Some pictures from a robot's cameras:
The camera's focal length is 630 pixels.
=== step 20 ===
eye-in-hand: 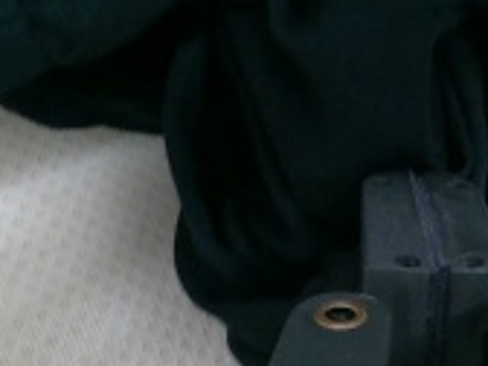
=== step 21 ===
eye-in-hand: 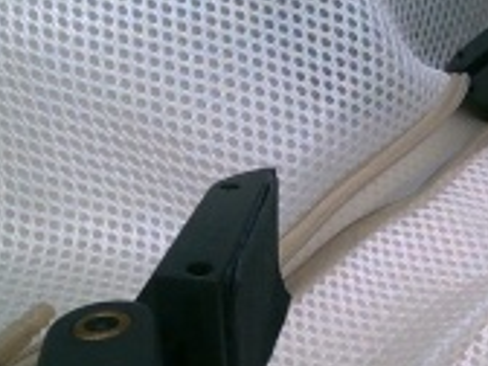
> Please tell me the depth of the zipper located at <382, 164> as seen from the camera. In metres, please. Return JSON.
{"result_m": 0.198}
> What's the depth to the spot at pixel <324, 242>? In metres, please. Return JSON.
{"result_m": 0.192}
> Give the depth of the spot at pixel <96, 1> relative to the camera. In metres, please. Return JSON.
{"result_m": 0.193}
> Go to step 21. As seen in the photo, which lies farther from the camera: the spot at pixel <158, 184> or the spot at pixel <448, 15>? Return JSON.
{"result": "spot at pixel <448, 15>"}
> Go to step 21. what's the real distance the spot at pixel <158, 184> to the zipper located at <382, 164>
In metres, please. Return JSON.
{"result_m": 0.068}
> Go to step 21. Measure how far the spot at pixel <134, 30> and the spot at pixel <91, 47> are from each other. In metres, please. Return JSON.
{"result_m": 0.013}
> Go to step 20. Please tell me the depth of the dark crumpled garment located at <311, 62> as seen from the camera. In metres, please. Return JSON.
{"result_m": 0.104}
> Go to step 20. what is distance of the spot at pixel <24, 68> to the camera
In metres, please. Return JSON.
{"result_m": 0.095}
